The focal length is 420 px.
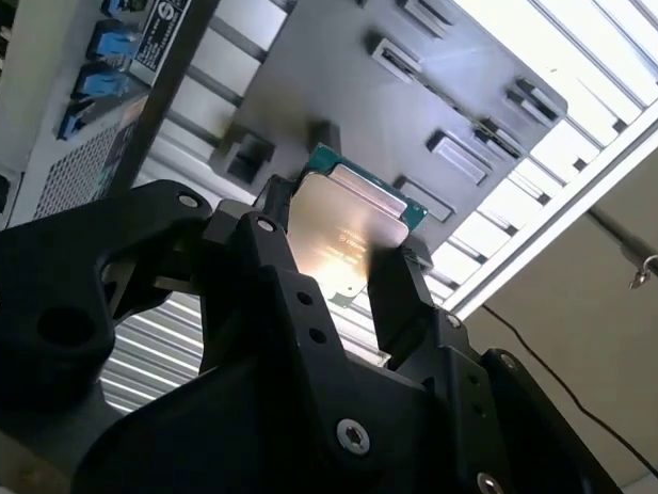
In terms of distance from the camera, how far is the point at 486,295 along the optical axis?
0.44 meters

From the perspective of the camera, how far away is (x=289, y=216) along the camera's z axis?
0.459 ft

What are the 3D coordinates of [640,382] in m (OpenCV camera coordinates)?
(1.297, 0.565, 1.750)

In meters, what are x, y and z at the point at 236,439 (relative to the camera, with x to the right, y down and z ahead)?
(-0.014, 0.029, 0.063)

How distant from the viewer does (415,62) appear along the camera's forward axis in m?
0.29

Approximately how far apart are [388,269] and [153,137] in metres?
0.26

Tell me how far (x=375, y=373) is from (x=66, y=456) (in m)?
0.05

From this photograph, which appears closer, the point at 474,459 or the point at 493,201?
the point at 474,459

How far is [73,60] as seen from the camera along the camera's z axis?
0.542ft

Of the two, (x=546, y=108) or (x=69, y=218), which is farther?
(x=546, y=108)

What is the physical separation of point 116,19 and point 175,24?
11.7cm

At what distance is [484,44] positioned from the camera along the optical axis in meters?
0.31

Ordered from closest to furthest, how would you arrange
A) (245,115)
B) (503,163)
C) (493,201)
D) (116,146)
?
(116,146)
(245,115)
(503,163)
(493,201)

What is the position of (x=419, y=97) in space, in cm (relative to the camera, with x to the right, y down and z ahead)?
(7.0, -11.6, 32.8)

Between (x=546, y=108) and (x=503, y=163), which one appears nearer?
(x=546, y=108)

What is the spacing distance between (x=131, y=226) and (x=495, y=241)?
379 millimetres

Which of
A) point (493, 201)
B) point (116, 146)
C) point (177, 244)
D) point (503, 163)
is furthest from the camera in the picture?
point (493, 201)

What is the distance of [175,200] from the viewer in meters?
0.10

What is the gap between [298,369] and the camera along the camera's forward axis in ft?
0.23

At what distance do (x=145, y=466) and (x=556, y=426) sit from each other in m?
0.09

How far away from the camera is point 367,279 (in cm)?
15.3

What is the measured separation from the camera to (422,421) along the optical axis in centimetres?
8.2

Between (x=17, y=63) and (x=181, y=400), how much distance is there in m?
0.16
